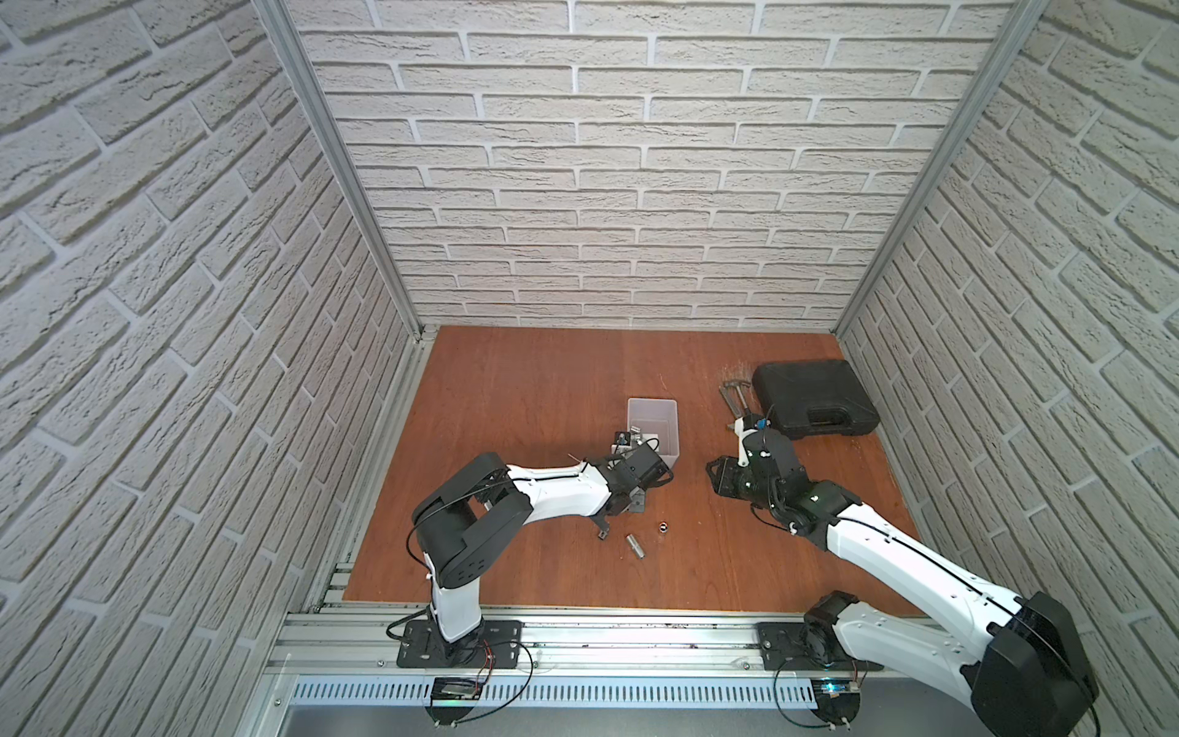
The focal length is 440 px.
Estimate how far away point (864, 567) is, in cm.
54.0
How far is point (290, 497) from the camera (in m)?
0.78
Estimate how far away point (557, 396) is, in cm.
109.6
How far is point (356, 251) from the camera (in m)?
0.98
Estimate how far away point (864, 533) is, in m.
0.53
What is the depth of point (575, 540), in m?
0.87
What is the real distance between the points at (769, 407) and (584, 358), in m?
0.47
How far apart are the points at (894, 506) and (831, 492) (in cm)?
44.8
